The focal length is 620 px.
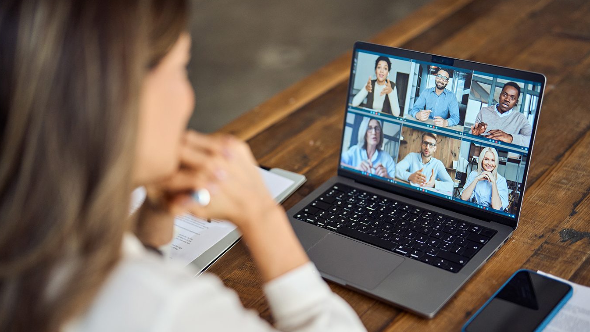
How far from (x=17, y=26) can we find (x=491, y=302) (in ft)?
2.22

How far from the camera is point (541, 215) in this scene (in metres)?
1.06

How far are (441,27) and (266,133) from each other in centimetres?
66

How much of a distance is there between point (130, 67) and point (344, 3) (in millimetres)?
4141

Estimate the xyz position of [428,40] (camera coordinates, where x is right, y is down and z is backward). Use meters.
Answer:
(0.36, -0.33, -1.67)

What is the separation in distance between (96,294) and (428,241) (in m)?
0.56

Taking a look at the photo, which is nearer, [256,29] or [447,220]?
[447,220]

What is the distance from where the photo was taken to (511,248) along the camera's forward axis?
99 cm

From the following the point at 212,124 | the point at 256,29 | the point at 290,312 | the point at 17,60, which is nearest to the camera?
the point at 17,60

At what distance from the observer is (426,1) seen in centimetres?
441

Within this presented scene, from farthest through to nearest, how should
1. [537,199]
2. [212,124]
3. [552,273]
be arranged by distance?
[212,124], [537,199], [552,273]

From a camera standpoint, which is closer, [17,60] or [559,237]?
[17,60]

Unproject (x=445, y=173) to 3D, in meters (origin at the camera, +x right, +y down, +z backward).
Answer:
(0.25, 0.01, -1.04)

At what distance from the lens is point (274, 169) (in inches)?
48.6

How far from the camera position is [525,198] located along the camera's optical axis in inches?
43.7

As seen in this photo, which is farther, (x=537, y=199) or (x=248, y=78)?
(x=248, y=78)

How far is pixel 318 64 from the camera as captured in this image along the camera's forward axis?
12.3 feet

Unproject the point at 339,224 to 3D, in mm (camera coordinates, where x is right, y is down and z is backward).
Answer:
(75, 98, -1048)

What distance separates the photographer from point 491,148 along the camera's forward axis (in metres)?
0.99

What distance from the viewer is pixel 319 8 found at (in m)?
4.48

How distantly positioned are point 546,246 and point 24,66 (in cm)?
81

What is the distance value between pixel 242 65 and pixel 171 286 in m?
3.33

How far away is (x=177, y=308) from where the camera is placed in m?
0.57
